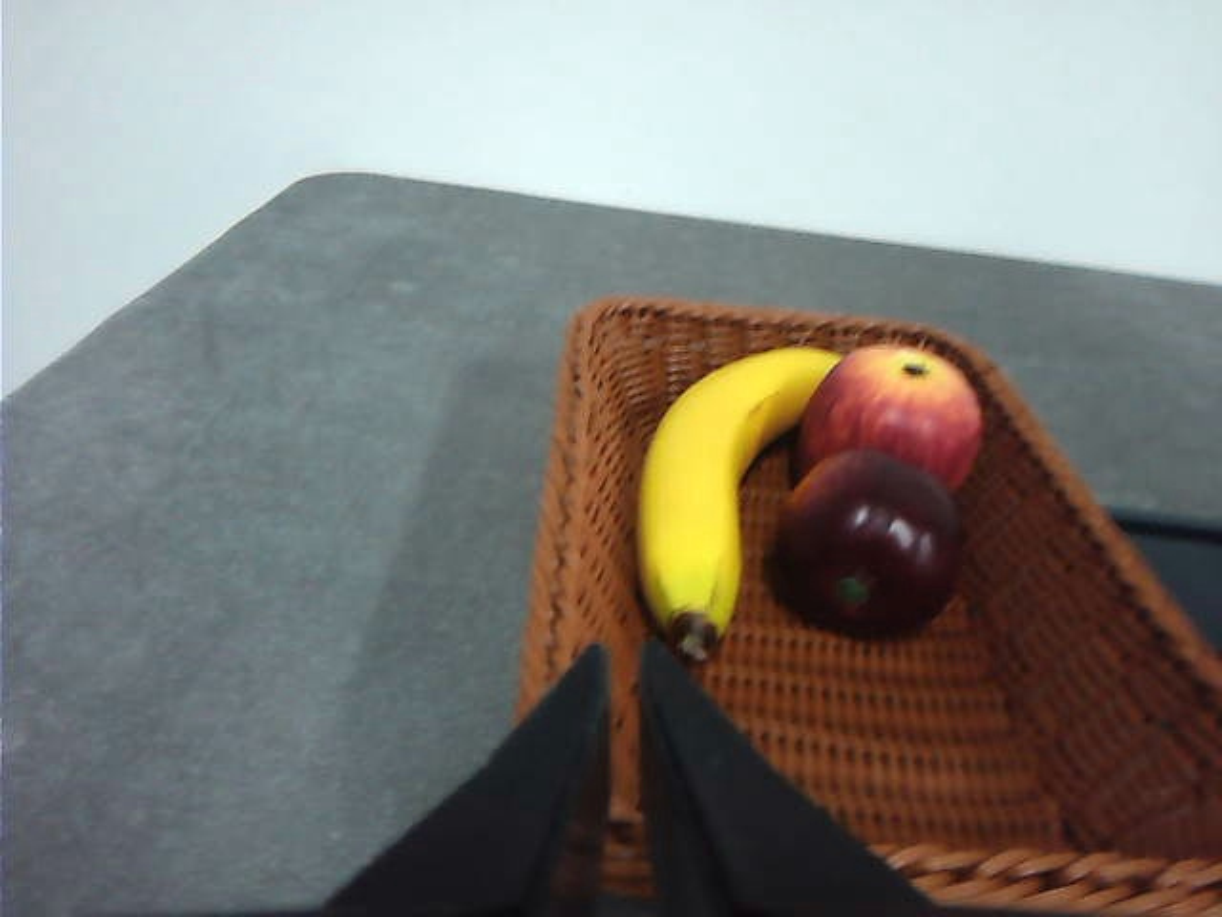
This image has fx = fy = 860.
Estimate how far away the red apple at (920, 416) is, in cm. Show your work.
Physical span ≈ 6.7 cm
Opposite edges: (809, 402), (981, 424)
Apparent span = √((981 - 809)² + (424 - 402)²) = 173 px
Distance = focal length · physical span / apparent span = 860 · 6.7 / 173 = 33.3 cm
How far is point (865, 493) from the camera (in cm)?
29.1
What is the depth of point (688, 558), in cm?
28.0
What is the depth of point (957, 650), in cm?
31.1
